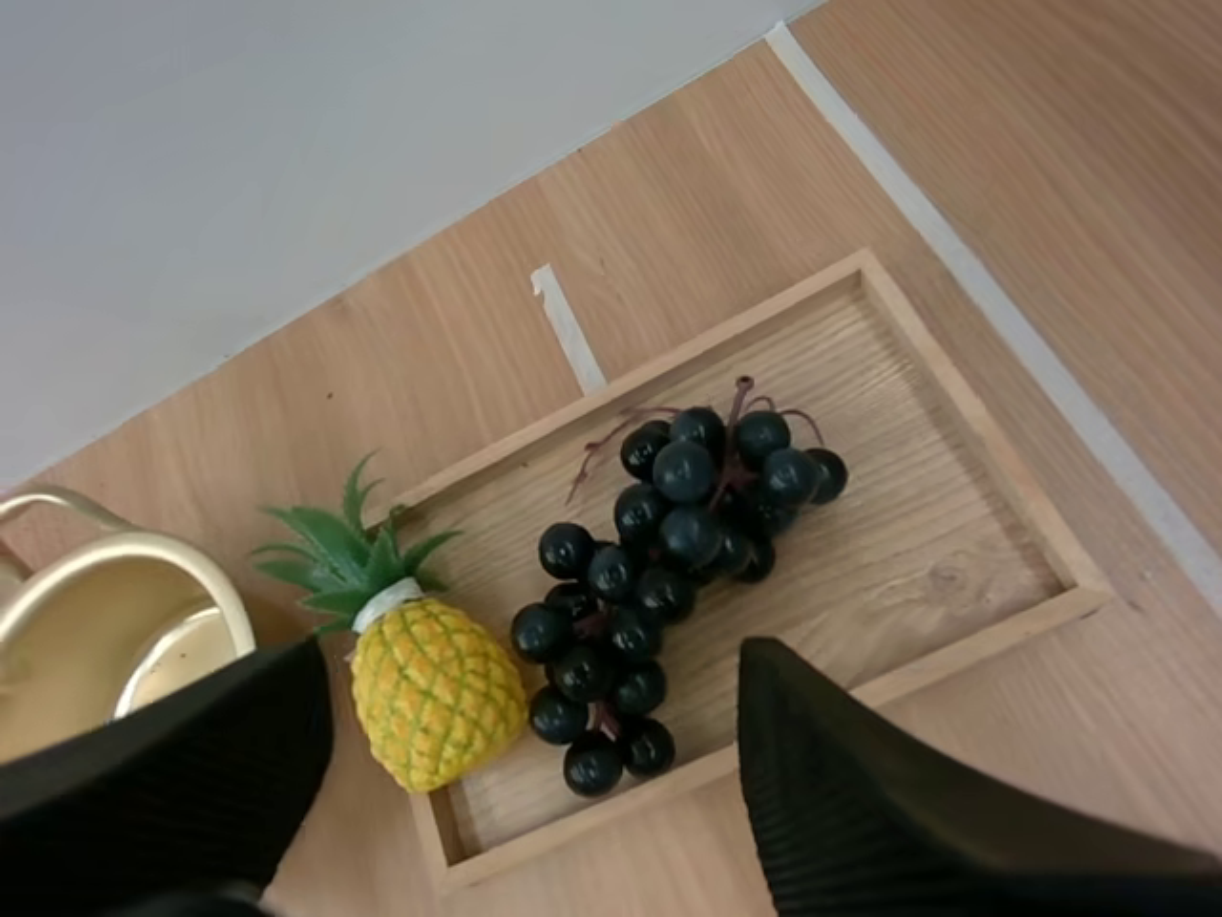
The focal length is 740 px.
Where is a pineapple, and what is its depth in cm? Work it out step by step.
Pixel: (440, 696)
Edges: (334, 515), (485, 760)
Span in pixels = sqrt((485 - 334)^2 + (760 - 515)^2) = 288 px
Physical span: about 10.7 cm
Depth = focal length * physical span / span in pixels = 740 * 10.7 / 288 = 27.5 cm
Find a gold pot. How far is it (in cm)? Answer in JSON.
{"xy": [134, 616], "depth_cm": 35.2}
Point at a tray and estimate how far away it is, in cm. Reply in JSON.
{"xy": [944, 558], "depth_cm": 26.9}
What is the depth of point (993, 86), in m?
0.33
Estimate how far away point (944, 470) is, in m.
0.28
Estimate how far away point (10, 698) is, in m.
0.32
